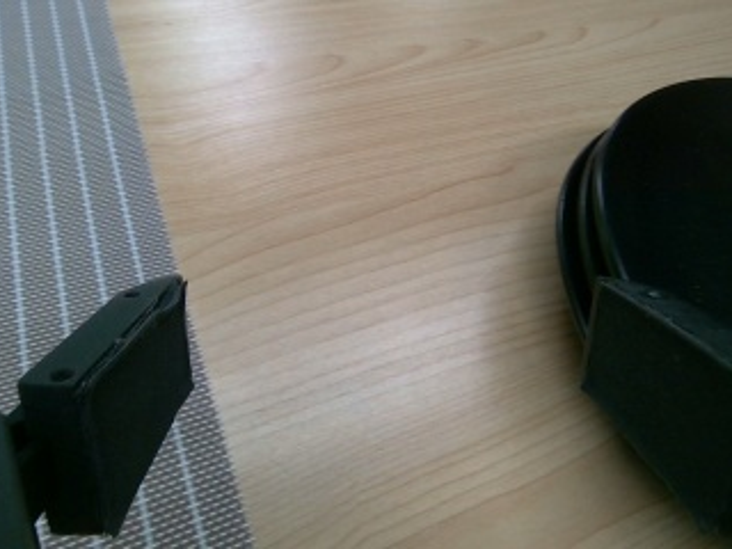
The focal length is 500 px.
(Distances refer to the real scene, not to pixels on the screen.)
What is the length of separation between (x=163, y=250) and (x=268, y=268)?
0.04 meters

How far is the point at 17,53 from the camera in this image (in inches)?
8.56

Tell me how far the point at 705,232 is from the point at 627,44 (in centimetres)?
17.6

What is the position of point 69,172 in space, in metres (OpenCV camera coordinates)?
(-0.116, -0.040, 0.188)

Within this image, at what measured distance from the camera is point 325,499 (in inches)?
5.65

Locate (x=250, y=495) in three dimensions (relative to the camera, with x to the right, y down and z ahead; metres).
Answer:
(-0.033, 0.063, 0.140)

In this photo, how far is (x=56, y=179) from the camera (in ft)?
0.61

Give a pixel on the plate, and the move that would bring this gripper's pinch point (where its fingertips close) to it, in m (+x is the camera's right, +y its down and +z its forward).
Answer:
[728, 195], offset (0.144, -0.040, 0.096)

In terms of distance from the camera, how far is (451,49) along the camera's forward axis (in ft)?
0.92

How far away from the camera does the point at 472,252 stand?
0.20 metres

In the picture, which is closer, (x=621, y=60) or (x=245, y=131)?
(x=245, y=131)

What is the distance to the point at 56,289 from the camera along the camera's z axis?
0.16m

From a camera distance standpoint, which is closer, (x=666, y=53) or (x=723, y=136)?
(x=723, y=136)

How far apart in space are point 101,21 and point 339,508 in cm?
25.0

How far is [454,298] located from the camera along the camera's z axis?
7.46 inches

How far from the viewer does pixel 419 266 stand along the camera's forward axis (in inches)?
7.65

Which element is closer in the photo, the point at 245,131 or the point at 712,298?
the point at 712,298

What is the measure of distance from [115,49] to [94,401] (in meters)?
0.23
